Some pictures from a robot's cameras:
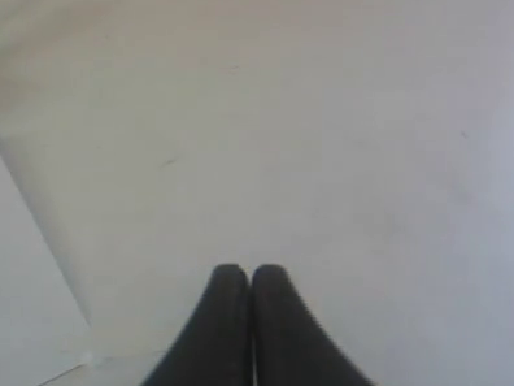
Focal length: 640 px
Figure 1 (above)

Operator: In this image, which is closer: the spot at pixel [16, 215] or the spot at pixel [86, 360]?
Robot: the spot at pixel [86, 360]
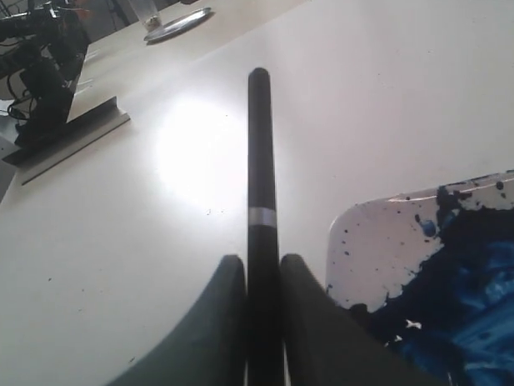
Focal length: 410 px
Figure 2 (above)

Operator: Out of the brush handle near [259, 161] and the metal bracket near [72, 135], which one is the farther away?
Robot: the metal bracket
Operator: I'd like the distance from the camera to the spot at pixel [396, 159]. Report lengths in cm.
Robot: ~34.6 cm
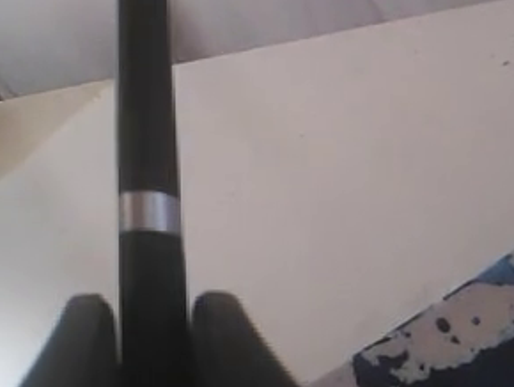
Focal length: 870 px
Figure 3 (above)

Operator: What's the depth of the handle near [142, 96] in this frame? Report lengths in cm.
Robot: ~12.6 cm
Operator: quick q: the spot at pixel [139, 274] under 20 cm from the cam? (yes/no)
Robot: yes
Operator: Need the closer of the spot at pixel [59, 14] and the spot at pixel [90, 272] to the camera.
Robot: the spot at pixel [90, 272]
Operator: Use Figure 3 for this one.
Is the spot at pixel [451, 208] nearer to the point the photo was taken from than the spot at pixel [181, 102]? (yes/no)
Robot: yes
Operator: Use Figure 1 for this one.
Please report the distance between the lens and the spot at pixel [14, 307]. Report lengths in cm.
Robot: ~31.8 cm
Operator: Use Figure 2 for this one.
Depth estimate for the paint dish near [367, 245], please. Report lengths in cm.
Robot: ~26.2 cm
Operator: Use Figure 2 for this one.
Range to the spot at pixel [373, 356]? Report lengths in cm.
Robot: ~6.9 cm
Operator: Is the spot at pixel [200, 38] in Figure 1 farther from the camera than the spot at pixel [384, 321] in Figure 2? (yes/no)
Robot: yes
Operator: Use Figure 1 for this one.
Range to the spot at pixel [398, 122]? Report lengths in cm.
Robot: ~44.6 cm
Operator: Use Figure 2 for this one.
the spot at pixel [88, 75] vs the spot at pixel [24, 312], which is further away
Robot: the spot at pixel [88, 75]
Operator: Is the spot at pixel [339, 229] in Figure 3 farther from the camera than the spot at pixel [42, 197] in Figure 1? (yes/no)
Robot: yes
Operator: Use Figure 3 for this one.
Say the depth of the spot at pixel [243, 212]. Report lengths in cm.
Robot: ~55.7 cm
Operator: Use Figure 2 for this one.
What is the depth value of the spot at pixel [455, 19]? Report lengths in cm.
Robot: ~53.2 cm
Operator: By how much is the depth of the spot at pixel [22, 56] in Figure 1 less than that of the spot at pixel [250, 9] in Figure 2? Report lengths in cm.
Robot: 68.7 cm
